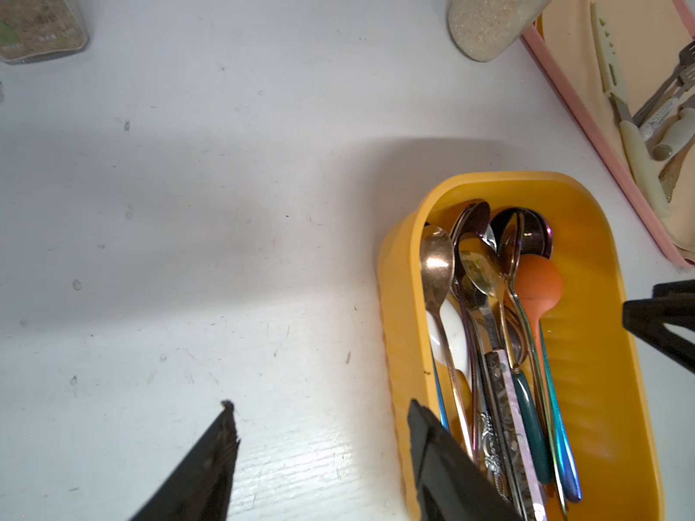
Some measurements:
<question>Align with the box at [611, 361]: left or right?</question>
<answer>Right.</answer>
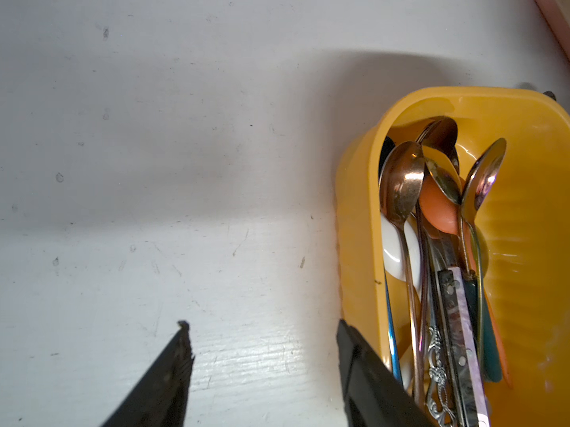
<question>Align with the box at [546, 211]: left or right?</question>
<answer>Right.</answer>
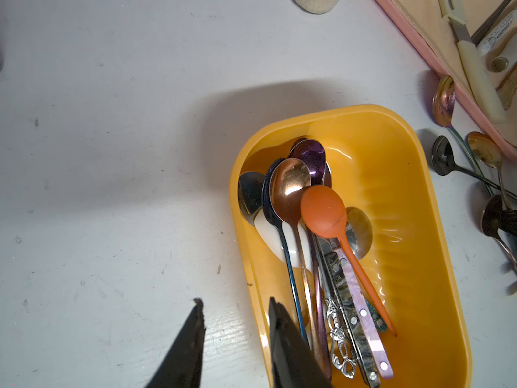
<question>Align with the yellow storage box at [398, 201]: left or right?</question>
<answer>Right.</answer>
